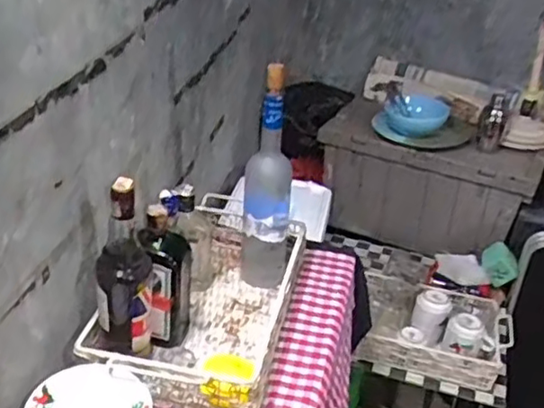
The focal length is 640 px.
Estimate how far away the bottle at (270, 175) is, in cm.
98.4
